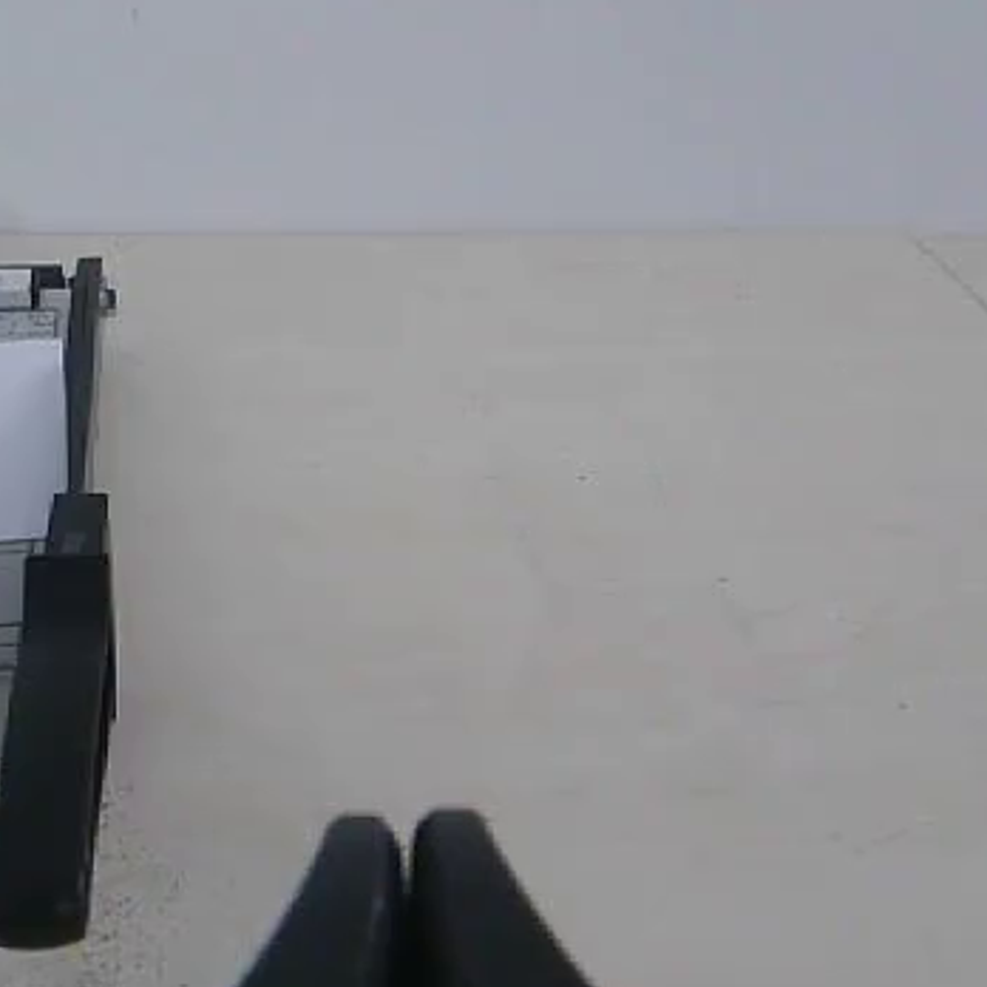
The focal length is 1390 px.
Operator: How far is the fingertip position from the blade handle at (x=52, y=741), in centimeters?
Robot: 17.4
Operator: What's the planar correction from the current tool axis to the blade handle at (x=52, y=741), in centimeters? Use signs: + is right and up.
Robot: (-7.0, -6.3)
